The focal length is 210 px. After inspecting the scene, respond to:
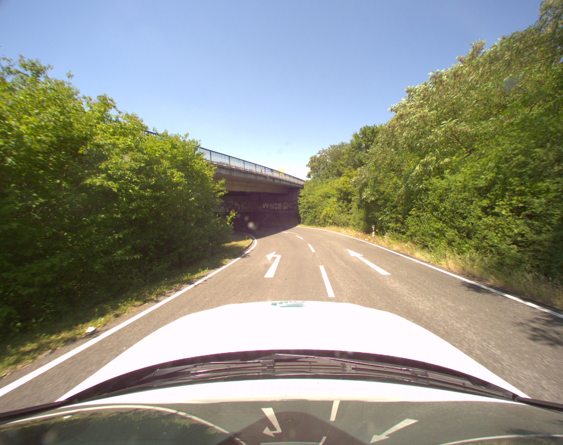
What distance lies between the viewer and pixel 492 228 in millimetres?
5989

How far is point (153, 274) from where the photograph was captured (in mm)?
6705

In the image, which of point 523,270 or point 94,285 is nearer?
point 94,285

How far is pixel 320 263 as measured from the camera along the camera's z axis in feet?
24.6

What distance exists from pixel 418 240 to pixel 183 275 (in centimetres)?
938

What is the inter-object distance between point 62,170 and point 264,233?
63.5 ft

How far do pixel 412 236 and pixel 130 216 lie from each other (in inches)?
429

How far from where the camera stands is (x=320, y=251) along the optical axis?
34.4 ft

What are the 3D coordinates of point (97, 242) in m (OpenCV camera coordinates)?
(-4.29, 0.48, 4.81)

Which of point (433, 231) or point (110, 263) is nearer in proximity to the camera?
point (110, 263)

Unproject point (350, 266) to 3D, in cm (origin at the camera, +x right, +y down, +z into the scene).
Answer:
(214, 146, 693)

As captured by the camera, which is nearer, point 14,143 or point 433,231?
point 14,143

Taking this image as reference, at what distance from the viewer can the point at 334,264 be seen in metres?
7.25

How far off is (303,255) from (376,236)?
260 inches

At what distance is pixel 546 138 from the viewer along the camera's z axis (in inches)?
199

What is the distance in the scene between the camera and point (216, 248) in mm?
10108

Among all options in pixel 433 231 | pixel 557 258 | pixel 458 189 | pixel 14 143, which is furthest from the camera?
pixel 433 231

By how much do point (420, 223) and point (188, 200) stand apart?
31.0 ft

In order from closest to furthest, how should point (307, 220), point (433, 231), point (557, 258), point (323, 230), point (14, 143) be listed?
1. point (14, 143)
2. point (557, 258)
3. point (433, 231)
4. point (323, 230)
5. point (307, 220)

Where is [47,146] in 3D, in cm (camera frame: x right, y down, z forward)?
(-380, -117, 337)

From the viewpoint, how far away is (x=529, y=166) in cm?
487

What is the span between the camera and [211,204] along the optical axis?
9967 mm

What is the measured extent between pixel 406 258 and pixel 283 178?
73.3 feet
